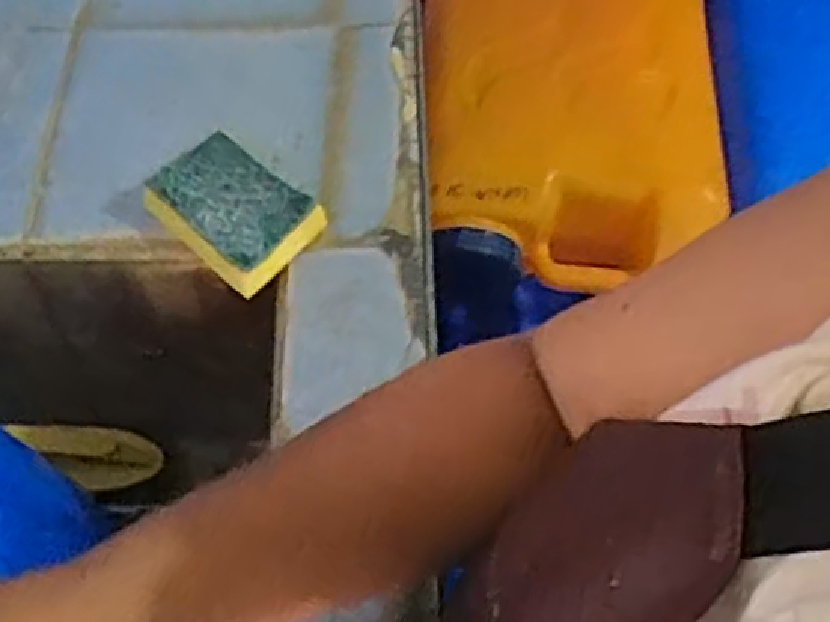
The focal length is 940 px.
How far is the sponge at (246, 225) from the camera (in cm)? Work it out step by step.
Endpoints: (174, 157), (291, 262)
Actual span: about 10.0 cm
Span in the image = sqrt((291 - 174)^2 + (262 - 157)^2) = 157 px
Distance = focal length * actual span / span in the image = 940 * 10.0 / 157 = 59.9 cm
